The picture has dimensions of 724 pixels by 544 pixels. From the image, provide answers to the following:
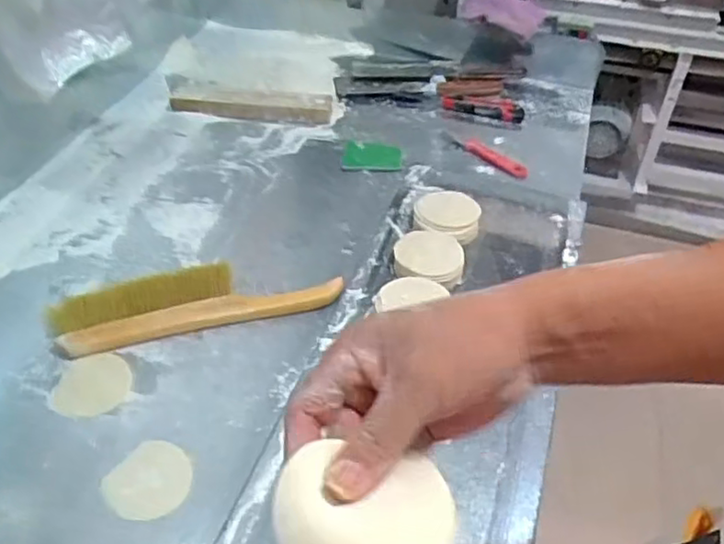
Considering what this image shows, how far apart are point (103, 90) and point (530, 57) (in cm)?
82.6

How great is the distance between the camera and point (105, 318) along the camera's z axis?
794 millimetres

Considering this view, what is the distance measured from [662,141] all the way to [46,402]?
224.6 cm

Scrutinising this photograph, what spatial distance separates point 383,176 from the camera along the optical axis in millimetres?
1040

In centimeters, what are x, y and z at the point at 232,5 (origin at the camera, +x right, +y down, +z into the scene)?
(-26.5, -54.8, 135.6)

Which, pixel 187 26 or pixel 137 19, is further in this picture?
pixel 187 26

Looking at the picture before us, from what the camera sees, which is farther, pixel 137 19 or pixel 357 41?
pixel 357 41

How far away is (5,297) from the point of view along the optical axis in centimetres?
82.8

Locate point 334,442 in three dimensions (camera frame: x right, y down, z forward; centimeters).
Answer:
(-1.4, 8.5, 33.0)

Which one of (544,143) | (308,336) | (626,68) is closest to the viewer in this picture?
(308,336)

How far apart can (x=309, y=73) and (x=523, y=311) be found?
1.01 meters

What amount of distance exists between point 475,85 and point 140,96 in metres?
0.62

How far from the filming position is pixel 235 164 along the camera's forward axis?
1052 mm

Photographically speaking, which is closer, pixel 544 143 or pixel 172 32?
pixel 544 143

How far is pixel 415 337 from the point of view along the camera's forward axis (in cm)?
33.5

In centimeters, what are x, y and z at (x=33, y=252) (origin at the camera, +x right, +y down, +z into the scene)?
(-44.0, -2.6, 88.5)

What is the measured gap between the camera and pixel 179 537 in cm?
61.9

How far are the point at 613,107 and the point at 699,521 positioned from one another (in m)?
2.10

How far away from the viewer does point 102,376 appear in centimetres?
75.4

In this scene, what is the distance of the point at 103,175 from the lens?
1017 mm

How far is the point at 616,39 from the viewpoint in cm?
205.6

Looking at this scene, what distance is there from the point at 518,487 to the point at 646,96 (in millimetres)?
1986

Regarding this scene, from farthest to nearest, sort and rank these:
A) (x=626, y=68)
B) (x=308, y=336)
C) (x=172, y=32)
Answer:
1. (x=626, y=68)
2. (x=172, y=32)
3. (x=308, y=336)
